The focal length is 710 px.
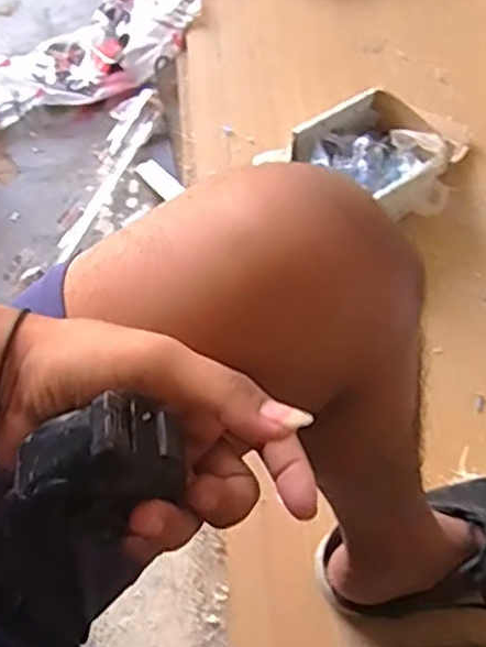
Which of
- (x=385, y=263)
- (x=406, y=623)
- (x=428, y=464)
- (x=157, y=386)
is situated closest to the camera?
(x=157, y=386)

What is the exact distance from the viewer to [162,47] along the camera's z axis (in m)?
1.001

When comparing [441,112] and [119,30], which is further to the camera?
[119,30]

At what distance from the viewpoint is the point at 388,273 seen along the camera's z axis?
0.344 m

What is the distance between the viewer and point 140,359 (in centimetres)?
26.4

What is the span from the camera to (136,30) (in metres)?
1.014

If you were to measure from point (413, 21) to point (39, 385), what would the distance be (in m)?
0.907

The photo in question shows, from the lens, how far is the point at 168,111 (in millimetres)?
980

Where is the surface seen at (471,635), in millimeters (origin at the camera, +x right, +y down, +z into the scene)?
(209, 284, 684)

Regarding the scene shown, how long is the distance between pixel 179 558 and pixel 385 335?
0.494 metres

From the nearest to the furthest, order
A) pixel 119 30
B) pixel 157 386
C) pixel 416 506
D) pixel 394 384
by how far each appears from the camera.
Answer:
pixel 157 386 → pixel 394 384 → pixel 416 506 → pixel 119 30

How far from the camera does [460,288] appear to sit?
2.691ft

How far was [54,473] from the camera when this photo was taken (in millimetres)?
255

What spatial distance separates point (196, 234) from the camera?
0.327 m

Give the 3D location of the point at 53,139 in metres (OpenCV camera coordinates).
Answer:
(-0.276, -0.268, 1.004)

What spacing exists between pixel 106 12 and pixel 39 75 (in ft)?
0.549

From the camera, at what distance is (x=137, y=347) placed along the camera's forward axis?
0.266 m

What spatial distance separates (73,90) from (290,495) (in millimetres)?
851

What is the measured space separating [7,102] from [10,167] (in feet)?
0.333

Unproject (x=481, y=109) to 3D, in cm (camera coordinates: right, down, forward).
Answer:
(31.3, -28.2, 92.6)

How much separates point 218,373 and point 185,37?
85.3cm

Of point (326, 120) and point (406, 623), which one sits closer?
point (406, 623)

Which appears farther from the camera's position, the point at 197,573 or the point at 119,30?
the point at 119,30
